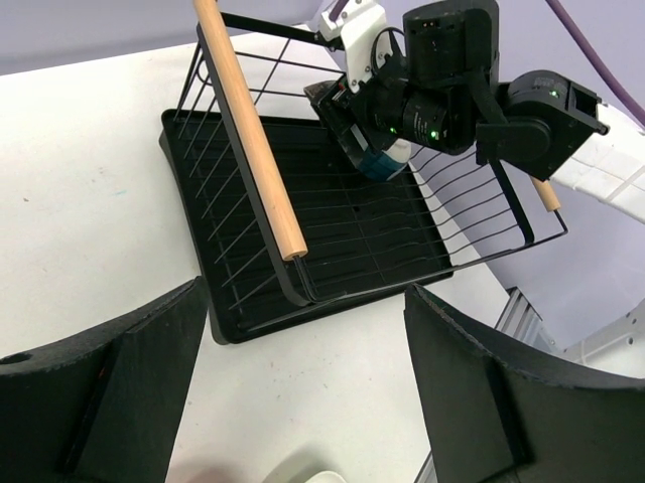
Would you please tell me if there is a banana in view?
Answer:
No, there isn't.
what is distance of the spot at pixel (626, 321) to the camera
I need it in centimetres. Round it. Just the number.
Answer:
43
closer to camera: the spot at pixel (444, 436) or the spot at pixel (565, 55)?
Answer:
spot at pixel (444, 436)
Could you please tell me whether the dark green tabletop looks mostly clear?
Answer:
The tabletop is actually white rather than dark green, and much of it looks clear.
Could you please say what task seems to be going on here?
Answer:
A robot arm seems to be placing a blue-and-white item into a black wire rack, or taking it out.
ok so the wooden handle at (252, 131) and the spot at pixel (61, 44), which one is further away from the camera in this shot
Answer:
spot at pixel (61, 44)
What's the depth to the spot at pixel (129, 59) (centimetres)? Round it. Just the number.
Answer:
53
